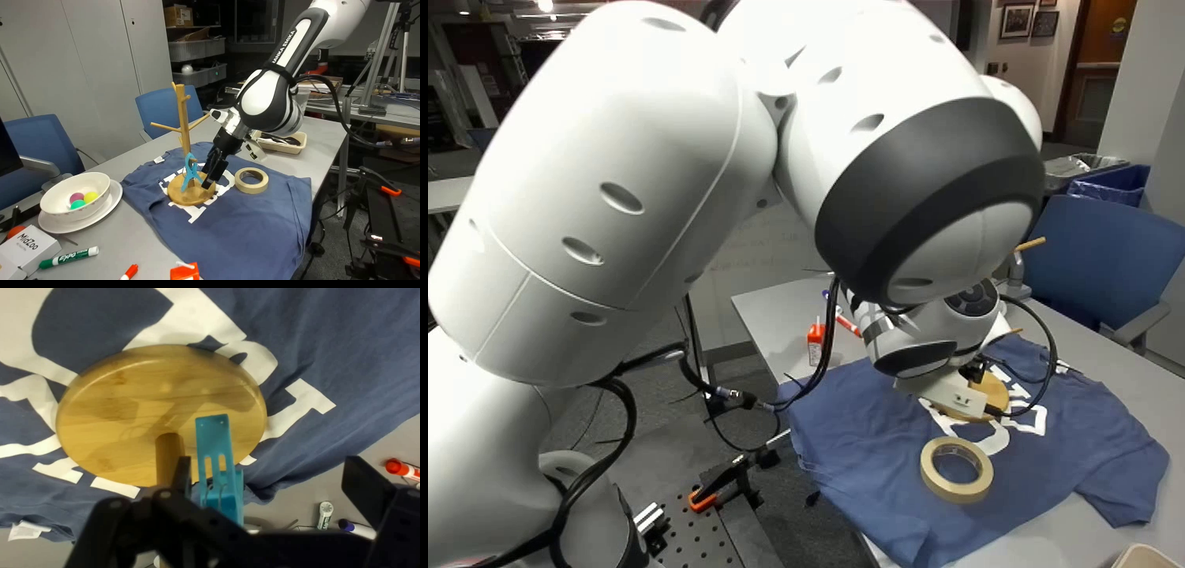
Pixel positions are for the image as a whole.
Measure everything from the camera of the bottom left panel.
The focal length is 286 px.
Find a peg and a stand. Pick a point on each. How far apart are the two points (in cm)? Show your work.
Peg: at (169, 459), depth ≈ 21.0 cm
Stand: at (151, 398), depth ≈ 19.2 cm
Difference in the image plane ≈ 4.4 cm
Depth difference = 21.0 - 19.2 = 1.8 cm
Distance = sqrt(difference in the image plane^2 + depth difference^2) = sqrt(4.4^2 + 1.8^2) = 4.8 cm
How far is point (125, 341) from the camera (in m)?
0.169
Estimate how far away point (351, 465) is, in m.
0.150
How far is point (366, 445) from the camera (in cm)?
29.4
